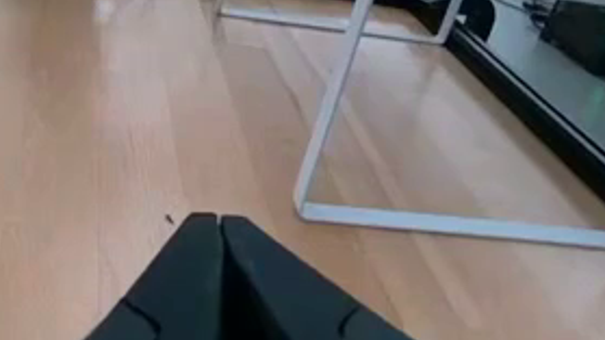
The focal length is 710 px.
Which one is closer to the lens, the spot at pixel (538, 284) or the spot at pixel (178, 304), in this image?
the spot at pixel (178, 304)
Of the spot at pixel (98, 297) and the spot at pixel (89, 92), which is a longer way from the camera?
the spot at pixel (89, 92)
Distance of the spot at pixel (460, 100) from camera < 310 mm?
no
Camera-to-spot at pixel (293, 76) range in millimeters?
554 mm
